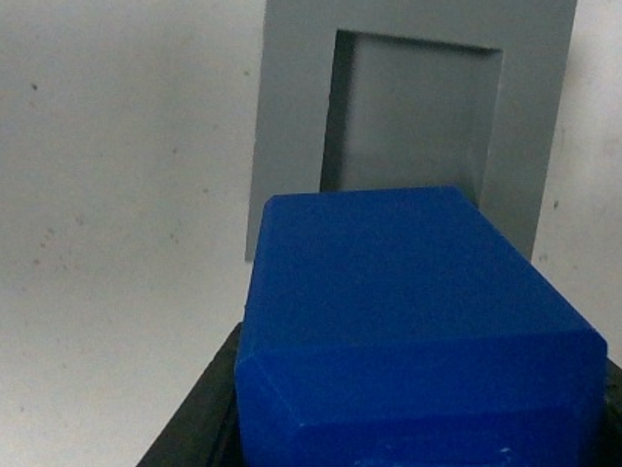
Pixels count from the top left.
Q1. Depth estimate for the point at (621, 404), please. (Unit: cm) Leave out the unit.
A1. 7.5

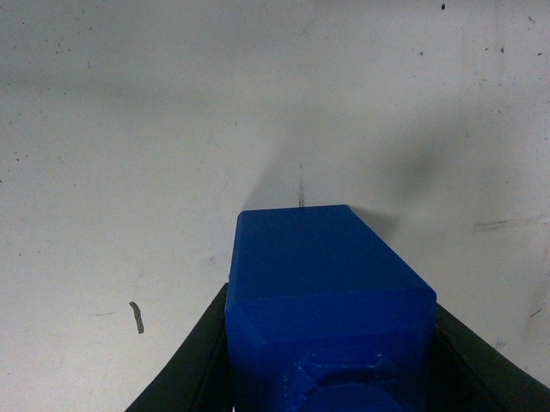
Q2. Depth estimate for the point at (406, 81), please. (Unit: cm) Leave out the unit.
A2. 12.8

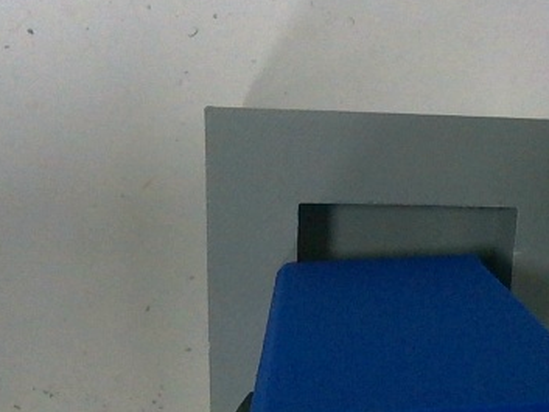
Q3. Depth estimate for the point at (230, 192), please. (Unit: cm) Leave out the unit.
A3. 13.9

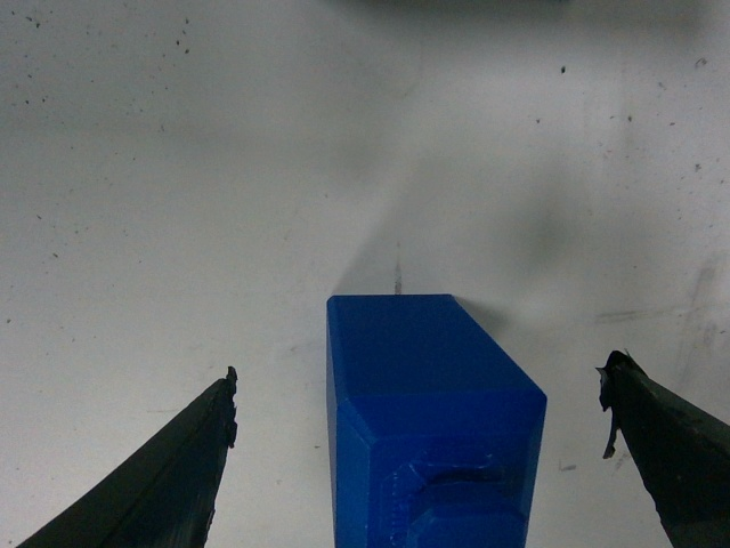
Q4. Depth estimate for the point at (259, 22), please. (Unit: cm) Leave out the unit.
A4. 13.1

